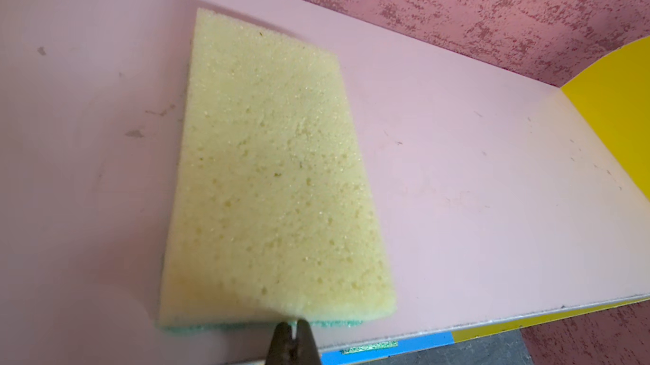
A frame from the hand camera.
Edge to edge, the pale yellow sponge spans 0.07 m.
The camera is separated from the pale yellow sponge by 0.10 m.
